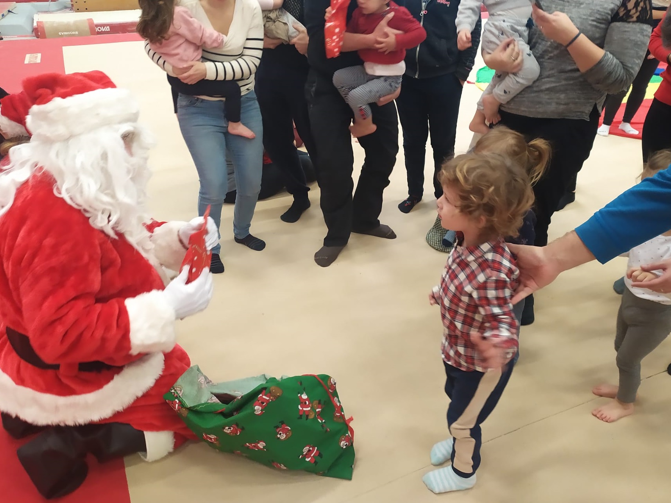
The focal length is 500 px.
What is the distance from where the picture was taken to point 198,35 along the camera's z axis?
81.6 inches

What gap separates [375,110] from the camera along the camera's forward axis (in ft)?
7.91

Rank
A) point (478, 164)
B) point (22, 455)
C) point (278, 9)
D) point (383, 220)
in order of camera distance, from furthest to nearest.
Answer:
point (383, 220) > point (278, 9) > point (22, 455) > point (478, 164)

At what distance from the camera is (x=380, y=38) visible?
215cm

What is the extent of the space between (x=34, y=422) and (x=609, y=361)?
2063mm

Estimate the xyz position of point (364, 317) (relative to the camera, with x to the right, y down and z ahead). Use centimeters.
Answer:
(13, 30, 225)

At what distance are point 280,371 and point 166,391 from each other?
49 centimetres

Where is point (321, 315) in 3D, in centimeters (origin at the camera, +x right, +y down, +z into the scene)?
(-7, 29, 226)

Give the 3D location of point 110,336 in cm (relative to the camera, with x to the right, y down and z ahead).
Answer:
(-57, 21, 125)

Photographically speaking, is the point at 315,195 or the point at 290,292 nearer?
the point at 290,292

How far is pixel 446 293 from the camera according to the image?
1.30 meters

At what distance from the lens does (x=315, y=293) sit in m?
2.40

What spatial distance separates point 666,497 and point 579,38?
148cm

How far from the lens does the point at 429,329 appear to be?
7.15ft

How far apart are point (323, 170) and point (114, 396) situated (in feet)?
4.59

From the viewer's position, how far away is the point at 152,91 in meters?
4.92

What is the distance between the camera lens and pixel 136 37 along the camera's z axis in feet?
20.8

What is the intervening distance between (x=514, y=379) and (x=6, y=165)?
71.8 inches

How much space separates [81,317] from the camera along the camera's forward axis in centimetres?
122

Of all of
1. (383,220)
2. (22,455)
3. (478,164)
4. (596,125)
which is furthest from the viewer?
(383,220)

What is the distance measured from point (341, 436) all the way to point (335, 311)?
77 centimetres

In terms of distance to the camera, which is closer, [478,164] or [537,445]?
[478,164]
